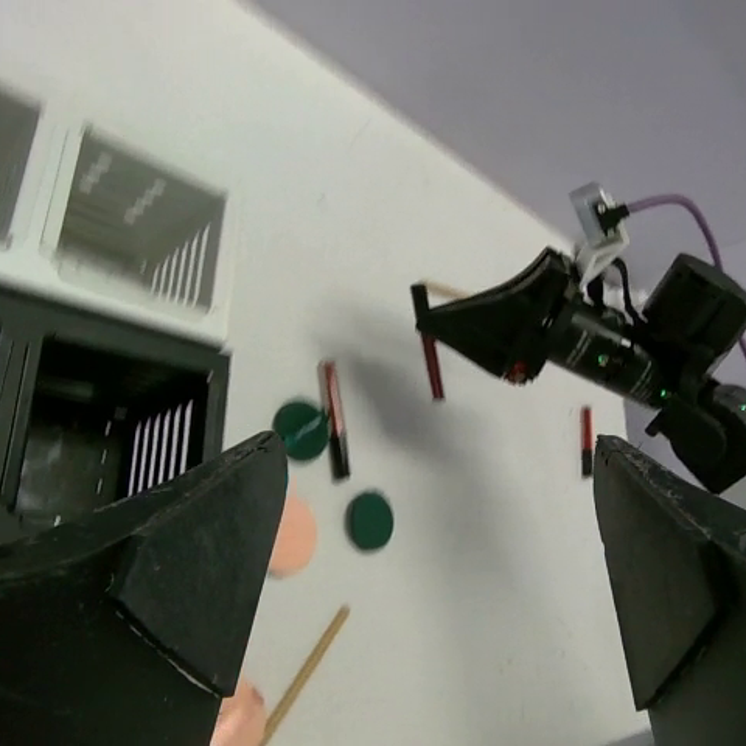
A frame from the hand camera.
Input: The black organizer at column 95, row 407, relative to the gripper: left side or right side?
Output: left
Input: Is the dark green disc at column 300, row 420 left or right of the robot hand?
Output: left
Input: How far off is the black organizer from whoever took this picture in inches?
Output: 14.0 inches
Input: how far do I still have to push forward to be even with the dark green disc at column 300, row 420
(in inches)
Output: 8.1 inches
